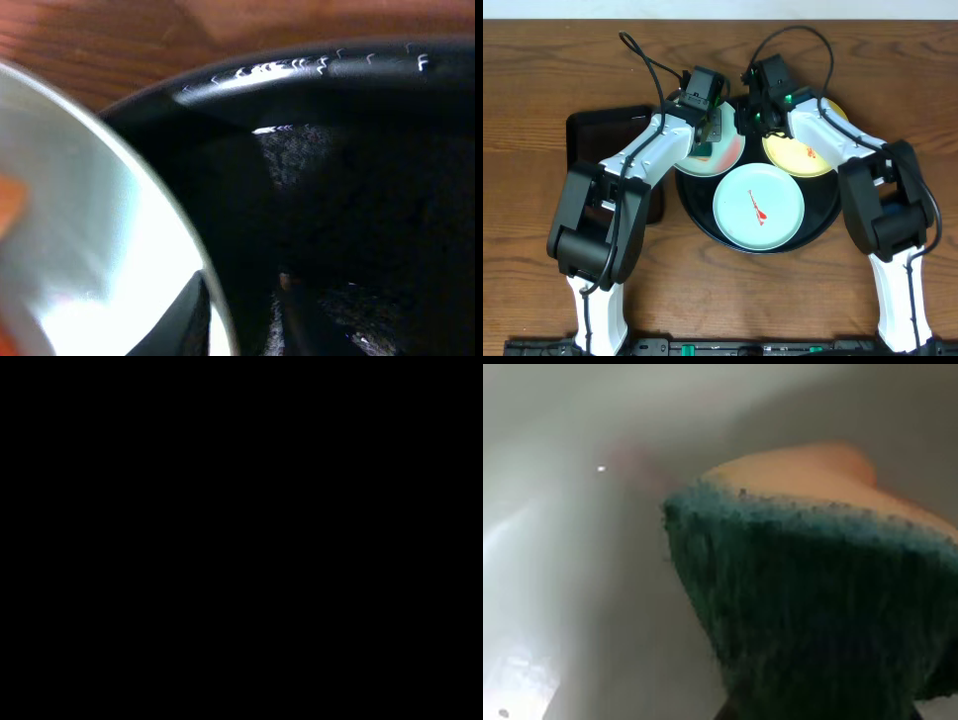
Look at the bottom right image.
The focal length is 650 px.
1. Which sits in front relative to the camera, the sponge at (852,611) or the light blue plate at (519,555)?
That would be the sponge.
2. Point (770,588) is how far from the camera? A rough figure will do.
Approximately 64 millimetres.
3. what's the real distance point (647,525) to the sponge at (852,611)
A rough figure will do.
About 65 millimetres.
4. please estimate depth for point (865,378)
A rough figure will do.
It's 110 millimetres away.
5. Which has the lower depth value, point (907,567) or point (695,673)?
Point (907,567) is in front.
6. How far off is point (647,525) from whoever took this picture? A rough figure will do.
I'd estimate 122 millimetres.
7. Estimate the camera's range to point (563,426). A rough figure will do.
It's roughly 119 millimetres from the lens.
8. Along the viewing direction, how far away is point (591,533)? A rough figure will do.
It's about 124 millimetres away.
